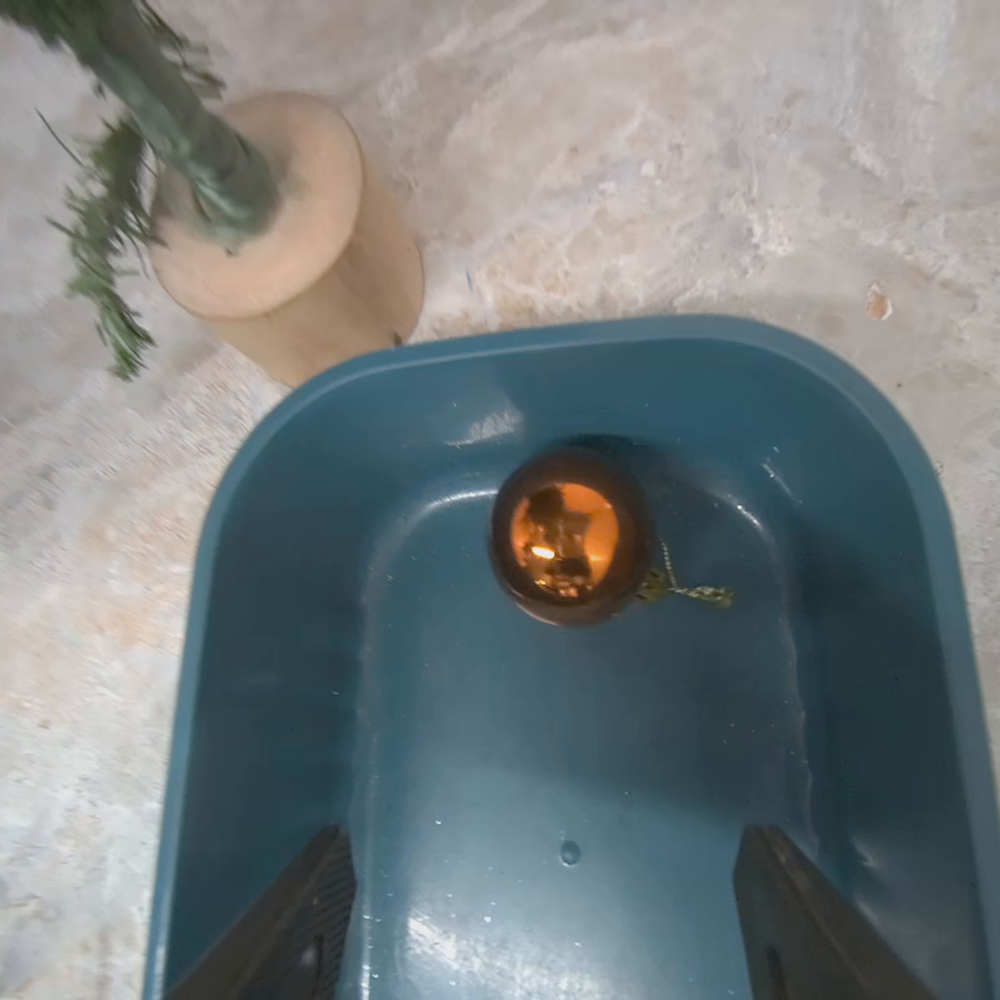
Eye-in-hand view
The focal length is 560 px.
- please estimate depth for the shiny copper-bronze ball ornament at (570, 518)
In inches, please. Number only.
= 6
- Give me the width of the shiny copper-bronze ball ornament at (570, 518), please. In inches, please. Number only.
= 2
